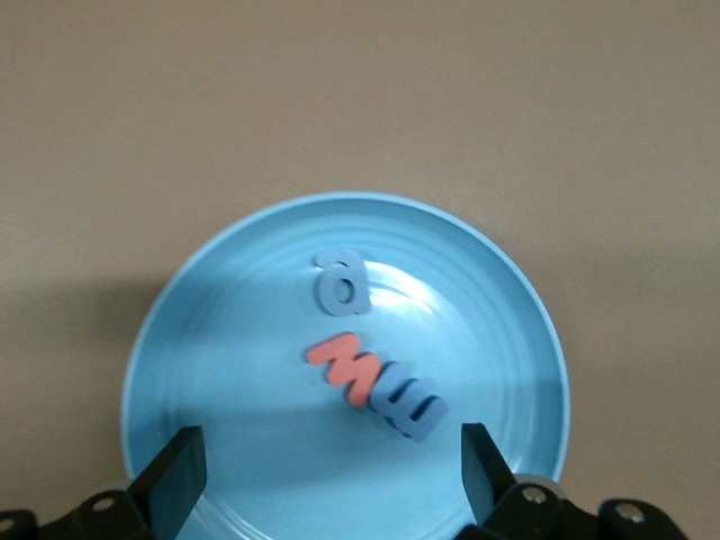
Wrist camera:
gap fingertips the blue plate at <306, 466>: 0.057 m.
